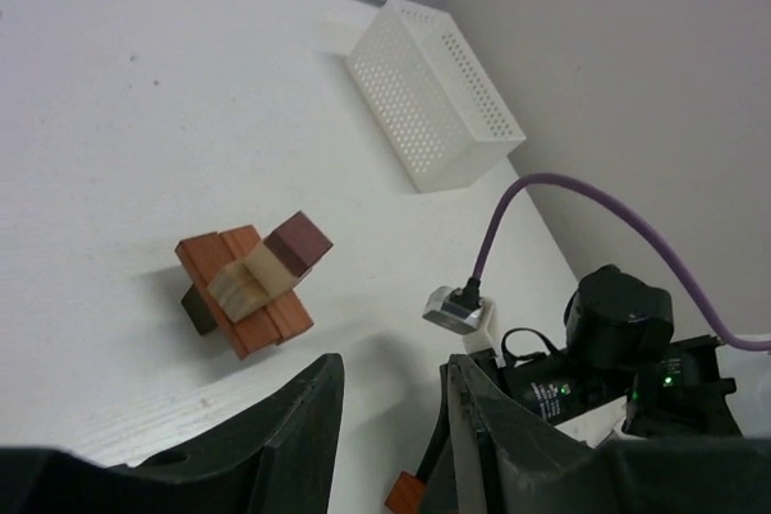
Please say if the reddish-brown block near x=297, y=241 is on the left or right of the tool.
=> left
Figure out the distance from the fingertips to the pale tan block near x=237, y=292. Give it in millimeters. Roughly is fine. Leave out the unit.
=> 185
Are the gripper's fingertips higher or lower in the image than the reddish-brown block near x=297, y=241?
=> lower
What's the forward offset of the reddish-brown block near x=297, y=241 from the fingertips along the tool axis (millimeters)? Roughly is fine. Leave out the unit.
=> 130
